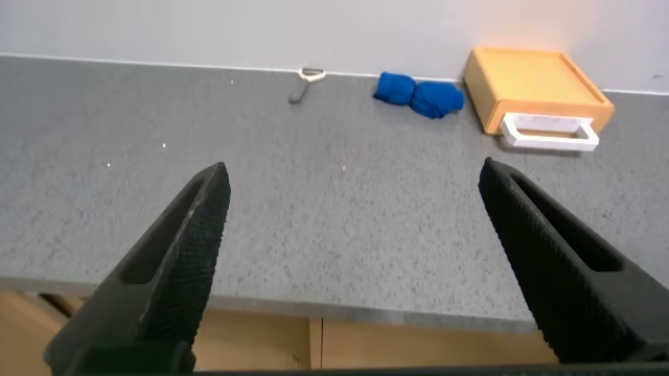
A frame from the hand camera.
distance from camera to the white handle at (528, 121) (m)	0.591
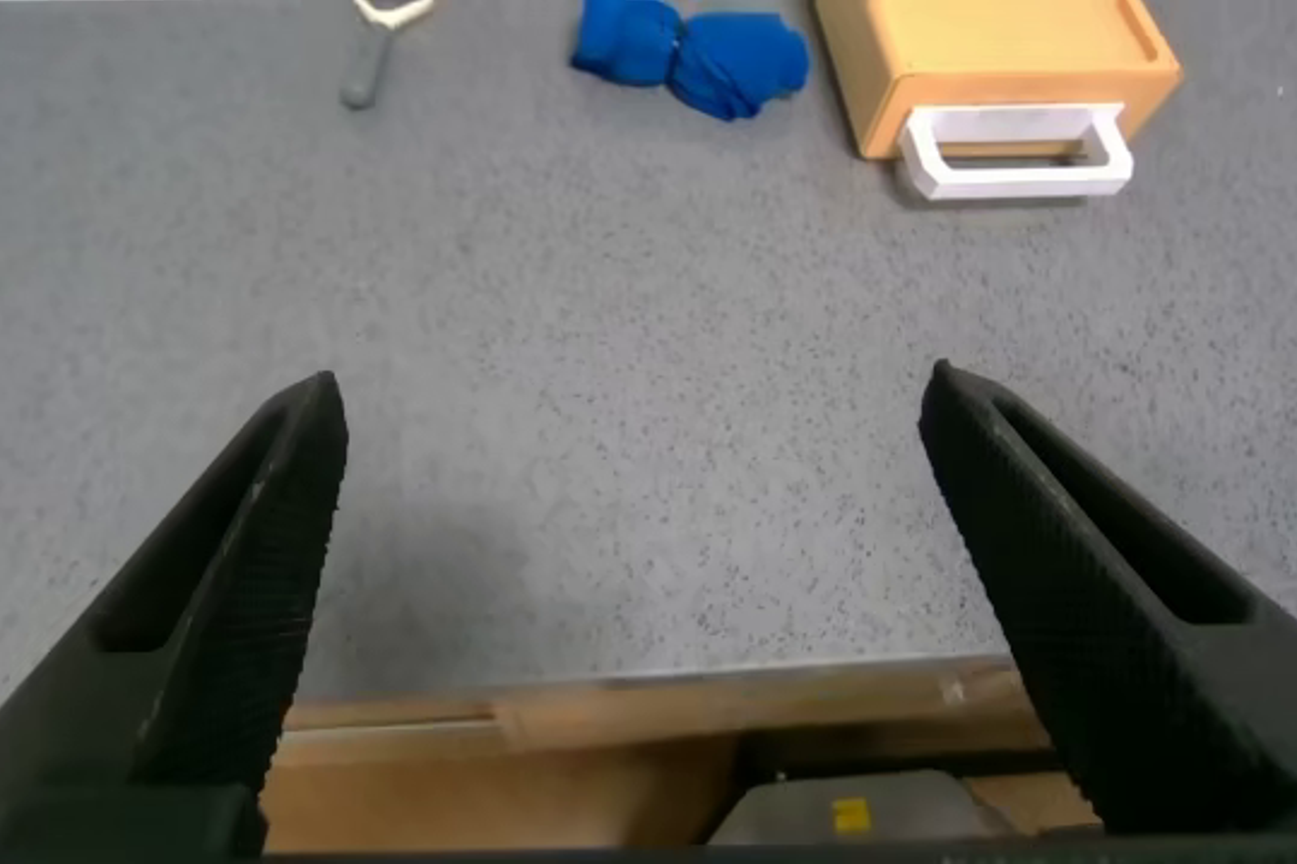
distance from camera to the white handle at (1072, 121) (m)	0.536
